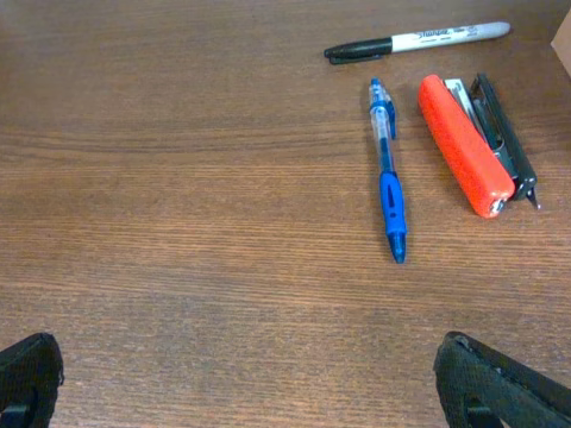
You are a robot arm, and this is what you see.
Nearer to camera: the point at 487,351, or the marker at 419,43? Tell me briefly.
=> Looks like the point at 487,351.
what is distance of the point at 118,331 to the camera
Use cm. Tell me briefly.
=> Somewhere near 20.7 cm.
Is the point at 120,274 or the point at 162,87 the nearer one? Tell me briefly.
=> the point at 120,274
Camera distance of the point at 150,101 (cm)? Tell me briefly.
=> Roughly 30.7 cm.
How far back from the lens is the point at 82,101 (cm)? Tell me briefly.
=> Somewhere near 31.6 cm.
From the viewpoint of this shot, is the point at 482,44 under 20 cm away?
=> No.
